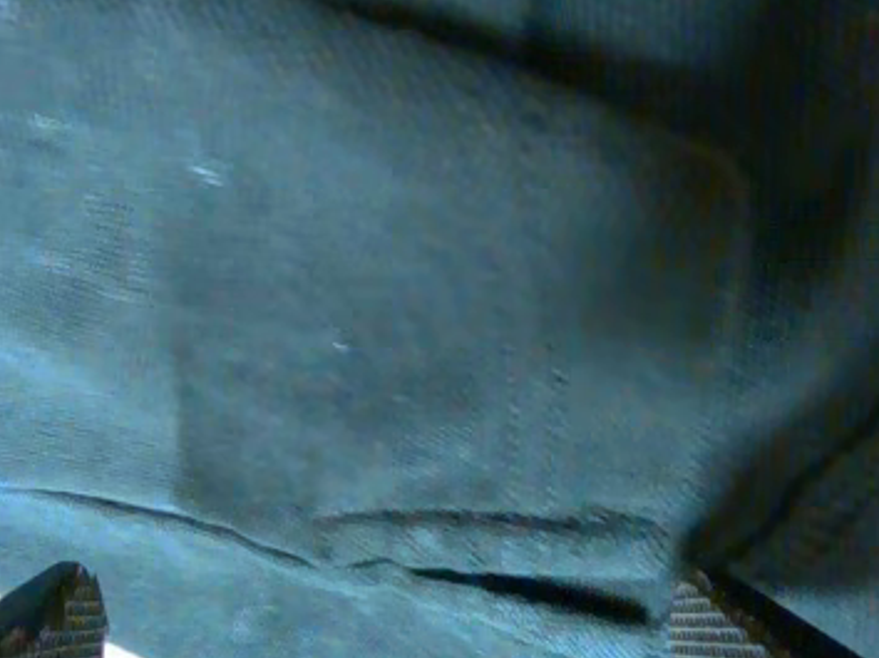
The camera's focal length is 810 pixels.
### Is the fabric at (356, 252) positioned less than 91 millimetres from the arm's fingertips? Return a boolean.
True

